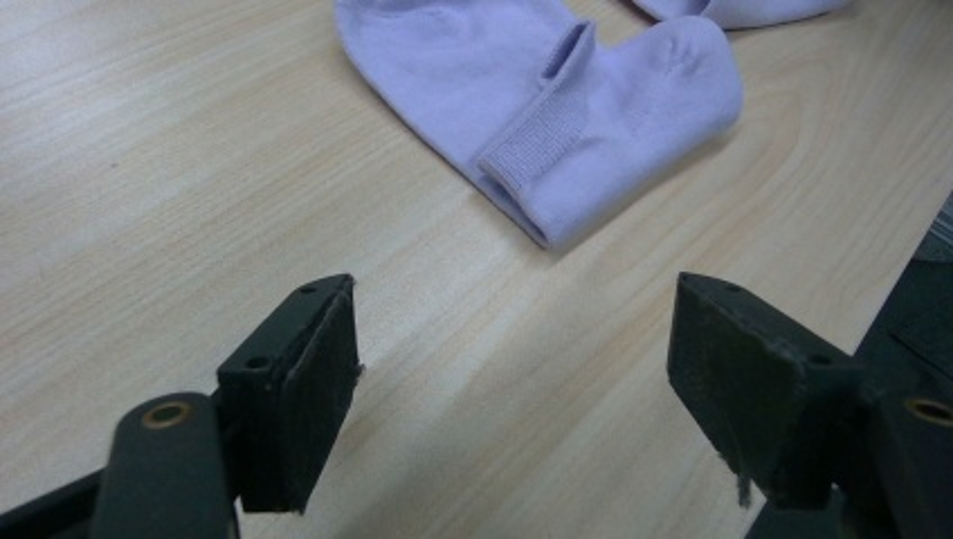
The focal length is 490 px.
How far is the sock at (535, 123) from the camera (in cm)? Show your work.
Physical size ≈ 10.7 cm
Endpoints: (405, 123), (731, 123)
Apparent size = 731 - 405 = 326 px
Distance from the camera = focal length · physical size / apparent size = 490 · 10.7 / 326 = 16.1 cm
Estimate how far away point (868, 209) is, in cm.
16.6
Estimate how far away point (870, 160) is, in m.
0.177
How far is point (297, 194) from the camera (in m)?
0.142
